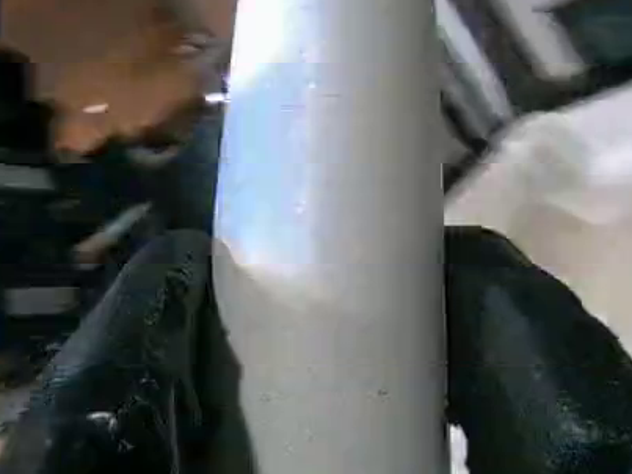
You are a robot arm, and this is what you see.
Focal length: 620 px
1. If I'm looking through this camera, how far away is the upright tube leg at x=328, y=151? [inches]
3.6
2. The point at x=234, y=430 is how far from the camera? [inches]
3.2
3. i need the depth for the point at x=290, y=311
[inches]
3.3
